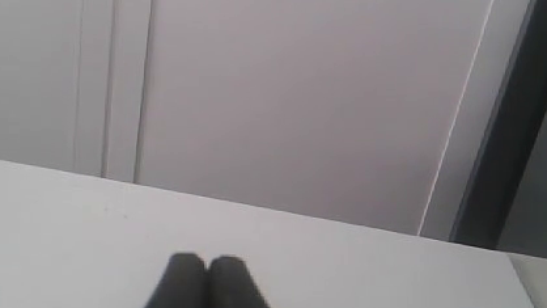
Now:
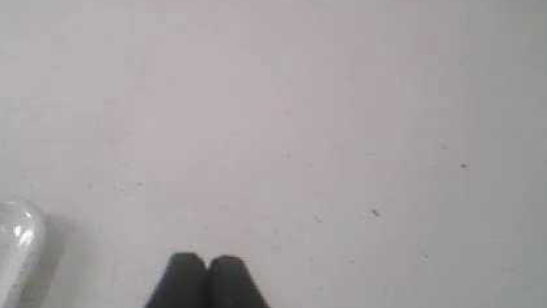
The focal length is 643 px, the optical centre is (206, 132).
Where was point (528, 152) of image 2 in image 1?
out of view
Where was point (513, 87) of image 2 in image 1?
out of view
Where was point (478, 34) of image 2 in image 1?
out of view
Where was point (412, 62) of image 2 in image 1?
out of view
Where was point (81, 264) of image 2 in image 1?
out of view
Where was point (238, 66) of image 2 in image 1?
out of view
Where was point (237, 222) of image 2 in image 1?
out of view
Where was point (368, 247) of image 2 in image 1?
out of view
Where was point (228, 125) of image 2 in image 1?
out of view
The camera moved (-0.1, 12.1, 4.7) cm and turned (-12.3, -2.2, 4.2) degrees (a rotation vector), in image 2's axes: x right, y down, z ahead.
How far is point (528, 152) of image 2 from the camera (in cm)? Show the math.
In image 1: out of view, so can't triangulate
Estimated depth ≈ 42.3 cm
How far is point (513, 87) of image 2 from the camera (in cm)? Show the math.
In image 1: out of view, so can't triangulate
Estimated depth ≈ 48.9 cm
